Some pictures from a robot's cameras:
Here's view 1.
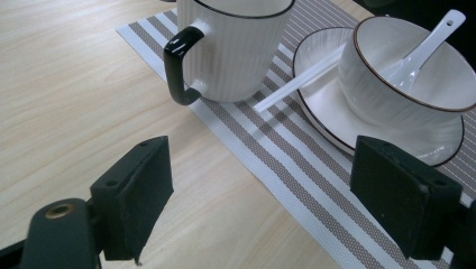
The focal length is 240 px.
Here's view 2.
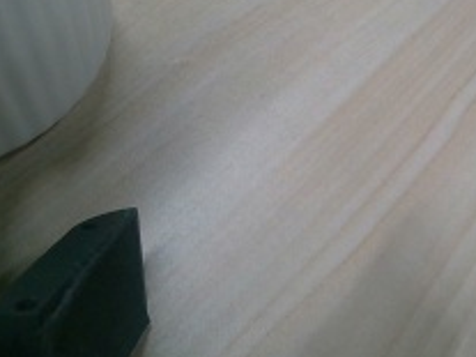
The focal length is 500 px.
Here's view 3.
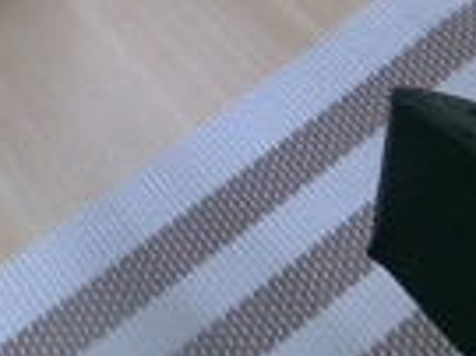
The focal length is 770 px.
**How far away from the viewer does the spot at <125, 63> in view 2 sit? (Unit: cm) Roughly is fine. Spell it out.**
fourteen centimetres

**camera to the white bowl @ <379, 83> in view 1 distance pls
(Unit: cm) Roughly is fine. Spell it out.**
eighteen centimetres

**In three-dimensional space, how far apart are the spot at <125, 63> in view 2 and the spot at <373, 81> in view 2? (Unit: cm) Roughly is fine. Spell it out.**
seven centimetres

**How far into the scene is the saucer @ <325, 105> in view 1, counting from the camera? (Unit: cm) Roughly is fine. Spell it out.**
twenty-five centimetres

